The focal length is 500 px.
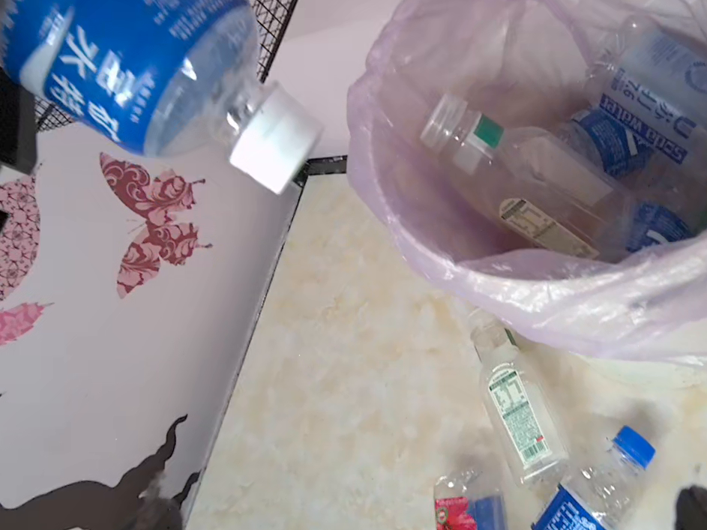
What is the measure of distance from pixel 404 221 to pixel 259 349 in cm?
53.4

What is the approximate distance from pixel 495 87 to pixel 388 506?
413 millimetres

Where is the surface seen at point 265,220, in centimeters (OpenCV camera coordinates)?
(-13.9, -7.3, 86.9)

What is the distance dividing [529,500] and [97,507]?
1.804 feet

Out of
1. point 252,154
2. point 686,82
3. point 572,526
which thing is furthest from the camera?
point 572,526

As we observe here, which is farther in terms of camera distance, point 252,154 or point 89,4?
point 252,154

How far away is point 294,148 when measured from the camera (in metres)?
0.175

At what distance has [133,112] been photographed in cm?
15.4

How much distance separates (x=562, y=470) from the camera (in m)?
0.414

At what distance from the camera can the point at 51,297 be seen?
0.661 meters

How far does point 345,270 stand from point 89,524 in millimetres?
433

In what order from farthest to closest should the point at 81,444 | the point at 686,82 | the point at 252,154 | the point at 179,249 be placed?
1. the point at 179,249
2. the point at 81,444
3. the point at 686,82
4. the point at 252,154

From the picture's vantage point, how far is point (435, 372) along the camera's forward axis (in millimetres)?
571

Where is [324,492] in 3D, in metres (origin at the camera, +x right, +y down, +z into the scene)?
(-0.028, 0.242, 0.608)

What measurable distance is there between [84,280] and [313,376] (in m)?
0.302

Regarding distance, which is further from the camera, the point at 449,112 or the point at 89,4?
the point at 449,112

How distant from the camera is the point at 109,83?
0.152 m

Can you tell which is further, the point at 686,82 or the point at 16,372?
the point at 16,372

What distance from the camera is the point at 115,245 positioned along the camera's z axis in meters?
0.708

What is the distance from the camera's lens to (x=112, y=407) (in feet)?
2.362

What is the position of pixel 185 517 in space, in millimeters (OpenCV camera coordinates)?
(-223, 324, 766)

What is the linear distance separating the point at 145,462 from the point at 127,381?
0.112 metres

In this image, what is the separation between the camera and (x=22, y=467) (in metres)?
0.654
